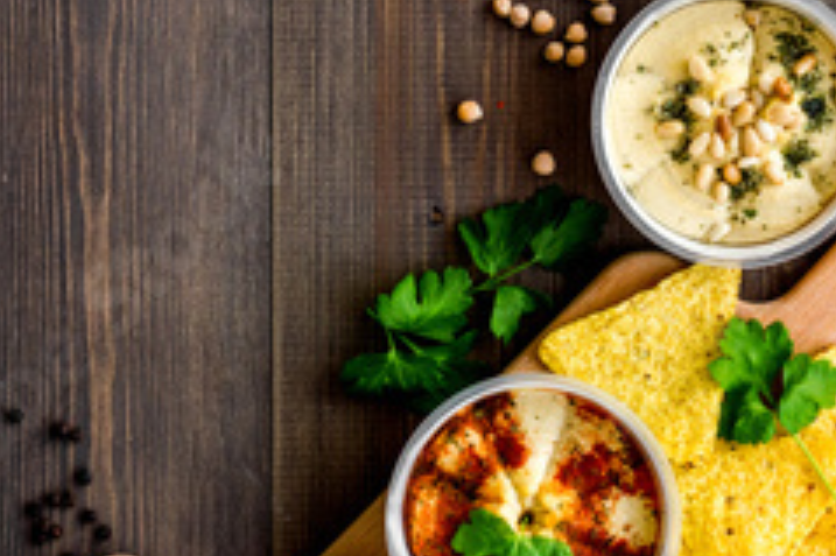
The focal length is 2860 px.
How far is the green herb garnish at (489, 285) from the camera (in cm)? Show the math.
Opposite edges: (365, 397), (581, 196)
Physical span ≈ 10.4 cm
Span in the image = √((581 − 365)² + (397 − 196)²) = 295 px
Depth = focal length × physical span / span in the image = 2860 × 10.4 / 295 = 100.8 cm
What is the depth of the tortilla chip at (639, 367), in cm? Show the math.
Opposite edges: (538, 348), (717, 348)
Physical span ≈ 6.2 cm
Span in the image = 717 − 538 = 179 px
Depth = focal length × physical span / span in the image = 2860 × 6.2 / 179 = 99.1 cm
